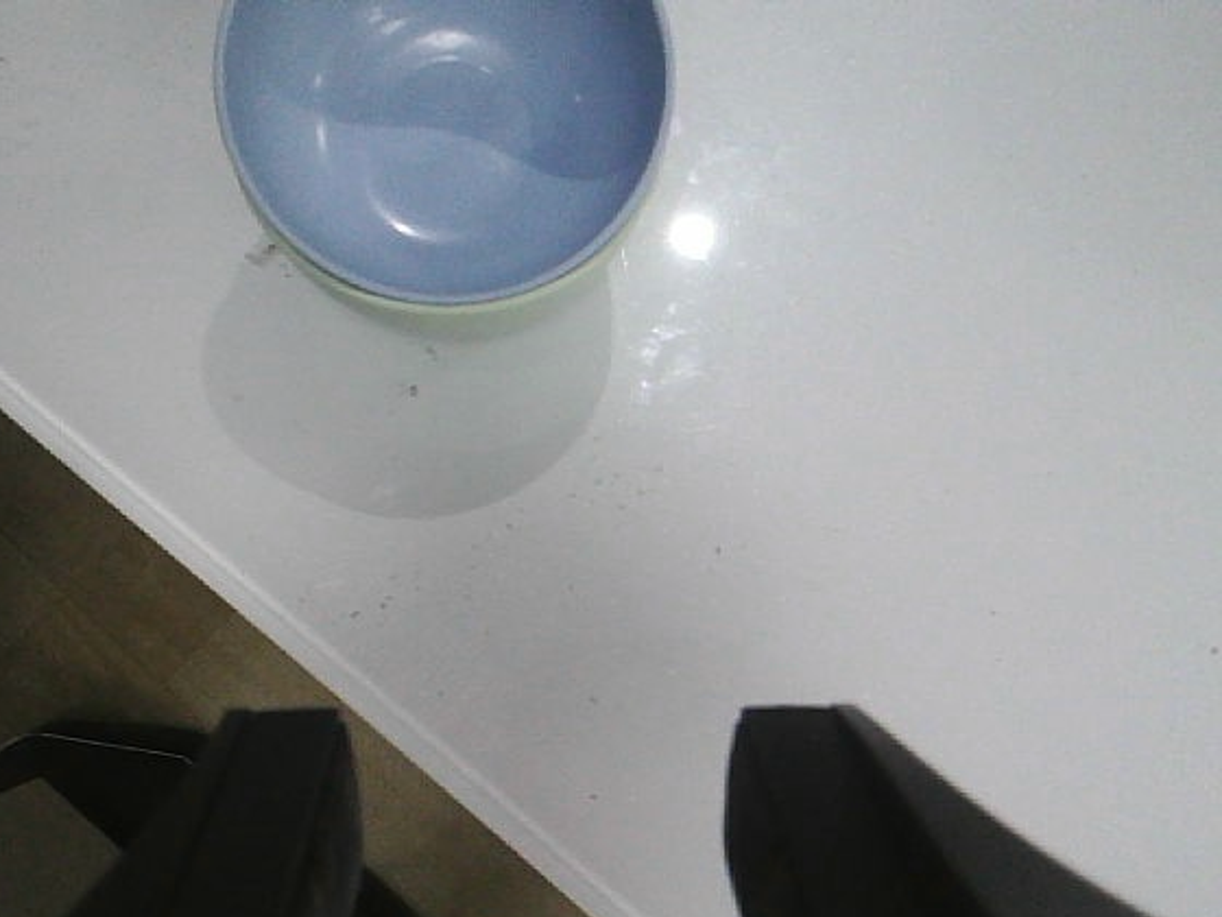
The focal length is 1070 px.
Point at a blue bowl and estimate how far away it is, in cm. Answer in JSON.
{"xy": [441, 136], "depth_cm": 39.6}
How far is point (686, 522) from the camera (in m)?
0.357
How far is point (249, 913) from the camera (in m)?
0.082
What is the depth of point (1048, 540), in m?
0.357
